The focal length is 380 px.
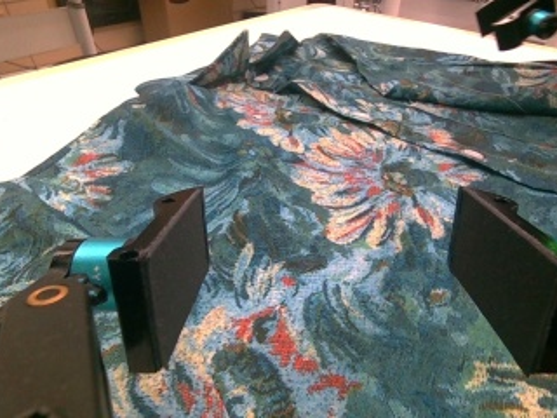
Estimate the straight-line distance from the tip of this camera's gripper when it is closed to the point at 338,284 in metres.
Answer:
0.048

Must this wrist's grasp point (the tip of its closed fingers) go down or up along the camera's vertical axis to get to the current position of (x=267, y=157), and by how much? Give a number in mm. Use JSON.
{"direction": "up", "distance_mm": 37}

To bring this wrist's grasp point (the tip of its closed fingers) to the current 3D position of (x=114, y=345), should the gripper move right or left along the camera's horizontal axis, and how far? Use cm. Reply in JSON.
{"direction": "left", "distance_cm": 6.3}

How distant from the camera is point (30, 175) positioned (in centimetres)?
21.5

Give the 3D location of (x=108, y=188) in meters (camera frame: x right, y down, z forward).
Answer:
(-0.091, -0.011, 0.206)

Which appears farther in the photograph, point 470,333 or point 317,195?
point 317,195

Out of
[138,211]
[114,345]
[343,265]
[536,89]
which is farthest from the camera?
[536,89]

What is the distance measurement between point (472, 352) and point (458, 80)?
0.283 metres

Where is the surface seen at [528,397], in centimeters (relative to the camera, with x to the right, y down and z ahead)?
(7.9, 6.0, 11.5)

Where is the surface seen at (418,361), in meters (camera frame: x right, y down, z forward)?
(0.048, 0.052, 0.126)

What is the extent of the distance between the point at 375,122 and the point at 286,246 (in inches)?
5.79

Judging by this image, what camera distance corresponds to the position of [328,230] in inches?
7.06

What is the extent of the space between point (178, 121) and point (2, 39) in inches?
64.14

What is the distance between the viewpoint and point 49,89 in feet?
1.048

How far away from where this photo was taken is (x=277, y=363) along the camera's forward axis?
0.126 metres

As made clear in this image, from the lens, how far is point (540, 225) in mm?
186

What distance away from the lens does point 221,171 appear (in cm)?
21.5

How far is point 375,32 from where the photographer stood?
56.7 cm

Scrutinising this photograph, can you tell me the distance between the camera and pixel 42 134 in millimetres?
258

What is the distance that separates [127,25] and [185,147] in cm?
202.1

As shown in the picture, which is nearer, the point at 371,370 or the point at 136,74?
the point at 371,370

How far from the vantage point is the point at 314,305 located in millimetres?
143

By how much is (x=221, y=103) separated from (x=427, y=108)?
162 millimetres

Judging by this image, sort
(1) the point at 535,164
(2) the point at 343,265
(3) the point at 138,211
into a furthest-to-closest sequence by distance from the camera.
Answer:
1. (1) the point at 535,164
2. (3) the point at 138,211
3. (2) the point at 343,265

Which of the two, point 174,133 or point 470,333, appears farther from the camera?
point 174,133

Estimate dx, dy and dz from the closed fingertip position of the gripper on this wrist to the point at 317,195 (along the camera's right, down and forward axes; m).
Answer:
(0.006, -0.013, 0.091)

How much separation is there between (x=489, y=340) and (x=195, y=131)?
0.200m
